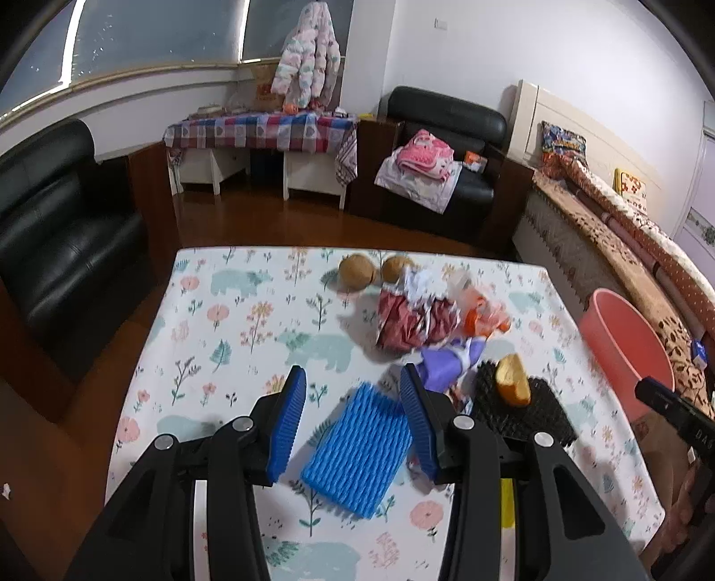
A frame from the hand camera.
The camera sees point 519,177 at a depth of 1083 millimeters.
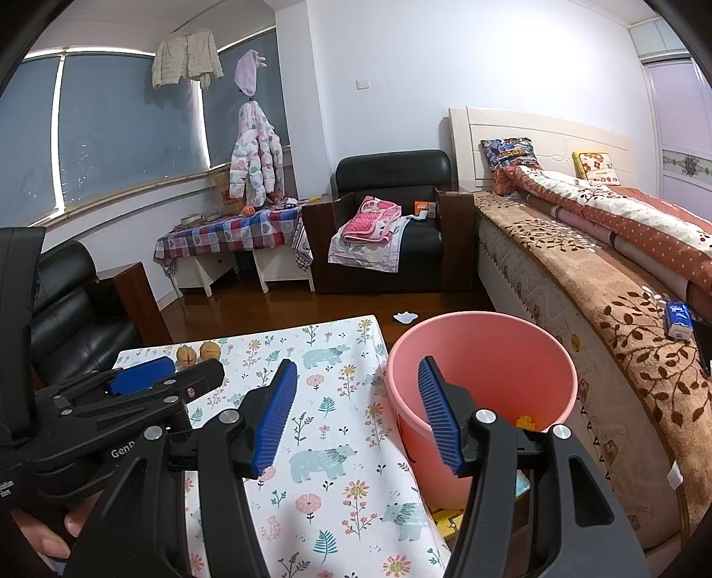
The camera sees point 280,83 at a depth of 1692 millimeters.
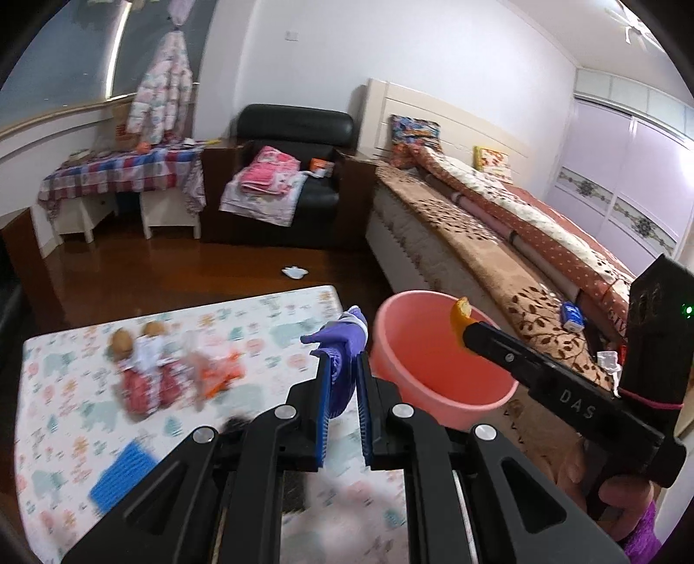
The camera sees point 274,417 at a depth of 71 millimeters.
